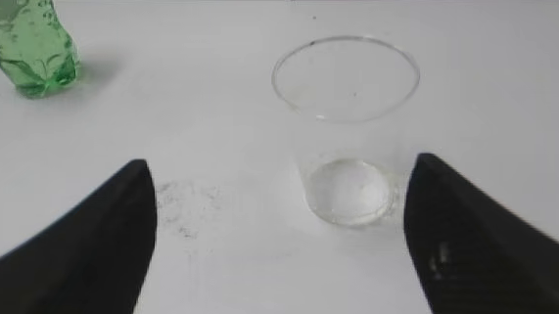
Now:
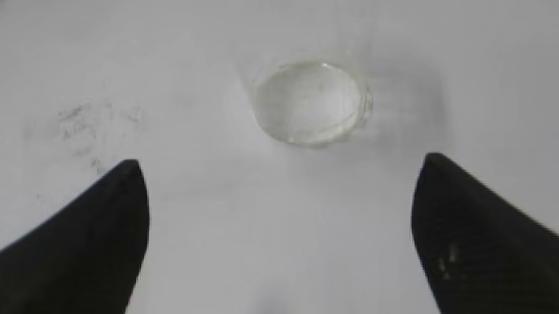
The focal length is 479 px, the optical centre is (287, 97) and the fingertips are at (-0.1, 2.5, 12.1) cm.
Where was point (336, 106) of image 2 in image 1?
[371, 196]
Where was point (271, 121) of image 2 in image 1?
[319, 205]
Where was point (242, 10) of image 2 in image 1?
[308, 129]
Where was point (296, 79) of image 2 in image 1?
[340, 172]
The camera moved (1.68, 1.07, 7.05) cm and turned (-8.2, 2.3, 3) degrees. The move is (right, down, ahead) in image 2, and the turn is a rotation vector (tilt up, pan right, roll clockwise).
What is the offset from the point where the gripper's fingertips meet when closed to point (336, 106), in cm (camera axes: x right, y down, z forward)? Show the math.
In image 1: (371, 196)
Lens distortion: small
With the camera's turn undone = (371, 196) rotated by (8.2, -2.3, -3) degrees = (353, 122)
Disparity in x = 353 - 336 = 17 px
Pixels from centre = 353 - 287 = 66 px
Depth = (focal length * move right - pixels from centre * move ahead) / disparity = (479 * 1.68 - 66 * 7.05) / 17 = (804.72 - 465.3) / 17 = 339.42 / 17 = 20.0 cm
Right of the camera = (x - centre x) * depth / focal length = (336 - 287) * 20.0 / 479 = 2.0 cm
Down from the camera = (y - centre y) * depth / focal length = (106 - 97) * 20.0 / 479 = 0.4 cm
From the fingertips = (right, down, depth) - fingertips = (2.0, 0.4, 20.0) - (-0.1, 2.5, 12.1) = (2.1, -2.1, 7.9) cm
If I closed now, would that point be between the fingertips? no
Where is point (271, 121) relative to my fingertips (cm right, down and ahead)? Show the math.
In image 1: (319, 205)
Lens distortion: small
With the camera's turn undone = (319, 205) rotated by (8.2, -2.3, -3) degrees = (303, 133)
Disparity in x = 303 - 271 = 32 px
Pixels from centre = 303 - 287 = 16 px
Depth = (focal length * move right - pixels from centre * move ahead) / disparity = (479 * 1.68 - 16 * 7.05) / 32 = (804.72 - 112.8) / 32 = 691.92 / 32 = 21.6 cm
Right of the camera = (x - centre x) * depth / focal length = (271 - 287) * 21.6 / 479 = -0.7 cm
Down from the camera = (y - centre y) * depth / focal length = (121 - 97) * 21.6 / 479 = 1.1 cm
From the fingertips = (right, down, depth) - fingertips = (-0.7, 1.1, 21.6) - (-0.1, 2.5, 12.1) = (-0.6, -1.4, 9.5) cm
If I closed now, would that point be between the fingertips? no
